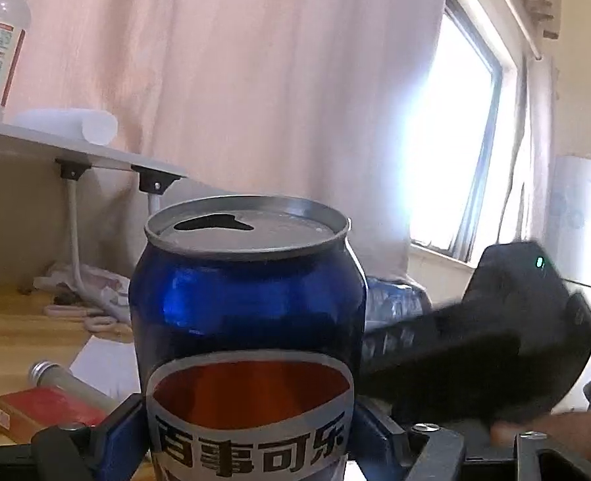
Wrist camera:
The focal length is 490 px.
how much farther the spot at pixel (x=487, y=78) is than the spot at pixel (x=80, y=86): 153 cm
the spot at pixel (x=303, y=135) depth from viewpoint: 106 cm
measured distance the spot at pixel (x=303, y=135) to the spot at pixel (x=197, y=46): 32 cm
